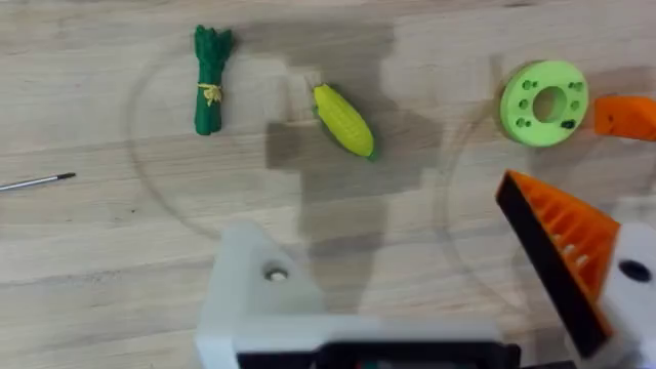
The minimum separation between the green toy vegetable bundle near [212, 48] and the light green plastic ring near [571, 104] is 28.6 cm.
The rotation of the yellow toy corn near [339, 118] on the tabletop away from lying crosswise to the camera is 45°.
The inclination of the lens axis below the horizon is 80°.
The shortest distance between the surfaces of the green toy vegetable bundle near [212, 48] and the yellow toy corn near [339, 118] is 8.9 cm.
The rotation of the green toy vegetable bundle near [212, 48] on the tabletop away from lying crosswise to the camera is 86°.
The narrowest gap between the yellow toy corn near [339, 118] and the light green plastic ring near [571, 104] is 14.4 cm.
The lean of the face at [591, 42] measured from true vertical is 90°.
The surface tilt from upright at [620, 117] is 7°.
